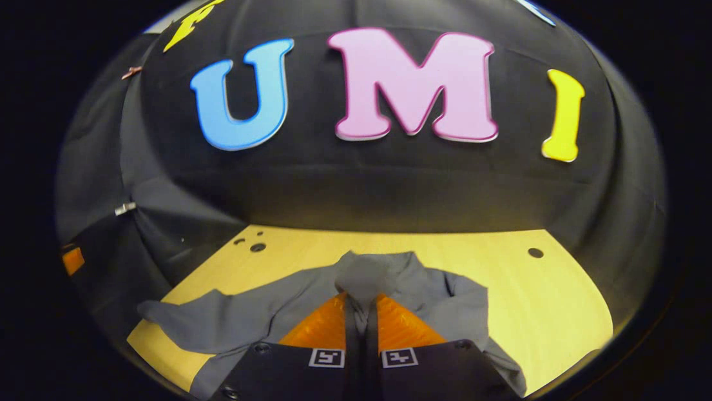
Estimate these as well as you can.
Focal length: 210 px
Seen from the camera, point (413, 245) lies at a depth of 0.539 m.
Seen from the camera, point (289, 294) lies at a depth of 0.383 m.
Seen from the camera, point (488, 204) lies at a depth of 0.491 m.
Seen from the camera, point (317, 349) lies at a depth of 0.064 m.
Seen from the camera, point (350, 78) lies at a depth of 0.357 m.
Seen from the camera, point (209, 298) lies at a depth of 0.318 m.
